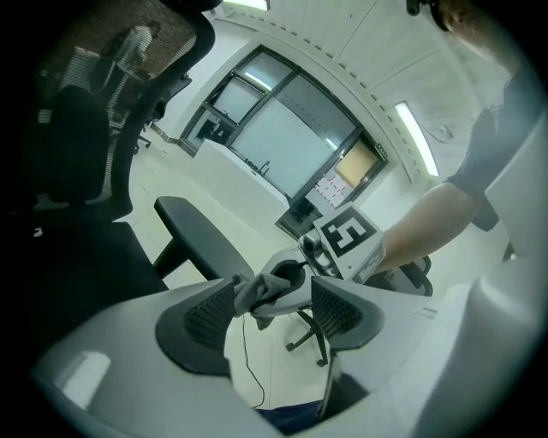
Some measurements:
what depth is pixel 230,117 at
Use cm. Number only.
204
Tell me how far into the scene pixel 275,189 sits, measured from the camera. Use cm. Number only.
211
Do you think pixel 253,232 or pixel 153,214 is closer to the camera?
pixel 153,214
Quick sanity check: pixel 311,109 more than 470 centimeters out from the camera? Answer yes or no.
no
Pick the farther one: pixel 256,237 or pixel 264,141.
pixel 264,141
Measure the straight-line distance from pixel 256,237 to pixel 230,117. Use cm. Number only.
227
